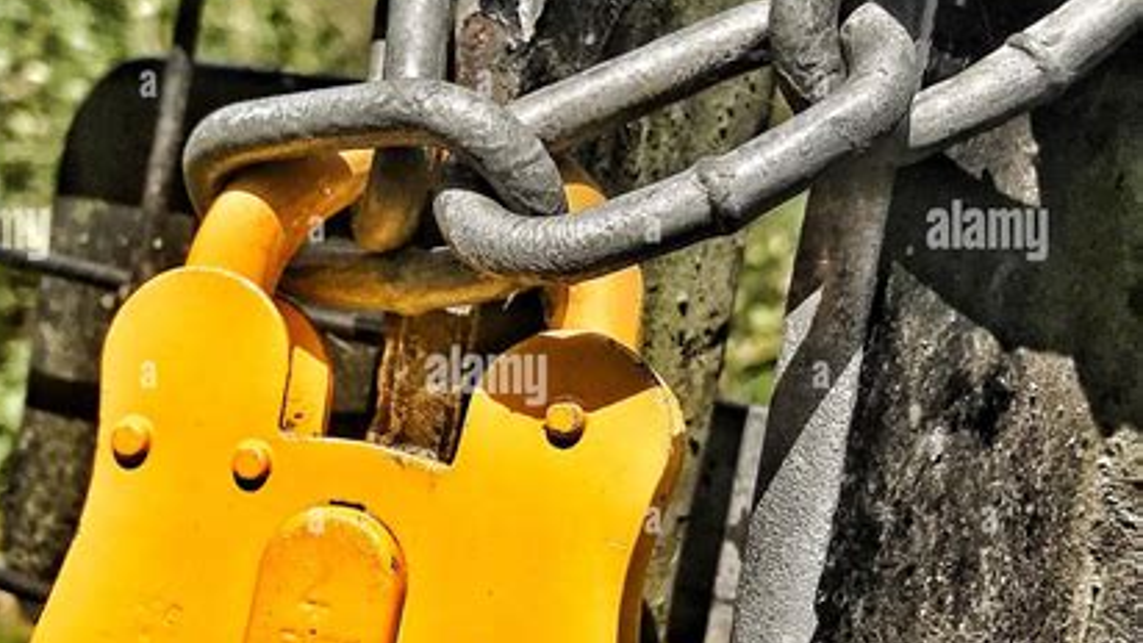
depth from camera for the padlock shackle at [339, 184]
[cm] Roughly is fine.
Approx. 30 cm
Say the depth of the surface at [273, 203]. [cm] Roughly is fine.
Approx. 29 cm
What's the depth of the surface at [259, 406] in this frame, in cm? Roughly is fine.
Approx. 29 cm
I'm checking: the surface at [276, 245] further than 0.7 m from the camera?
No
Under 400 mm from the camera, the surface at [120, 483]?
Yes
